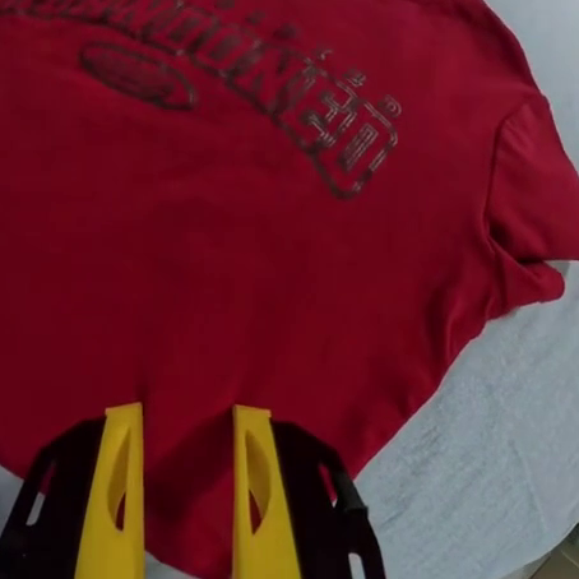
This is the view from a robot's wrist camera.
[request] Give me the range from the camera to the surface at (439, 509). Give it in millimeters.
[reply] 296 millimeters
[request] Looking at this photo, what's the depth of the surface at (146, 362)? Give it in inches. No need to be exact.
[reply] 9 inches
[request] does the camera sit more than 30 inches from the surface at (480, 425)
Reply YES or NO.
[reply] NO
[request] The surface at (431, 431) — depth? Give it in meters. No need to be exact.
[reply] 0.29 meters
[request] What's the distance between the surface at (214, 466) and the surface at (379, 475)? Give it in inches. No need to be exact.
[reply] 6 inches
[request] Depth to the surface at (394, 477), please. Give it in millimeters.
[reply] 282 millimeters
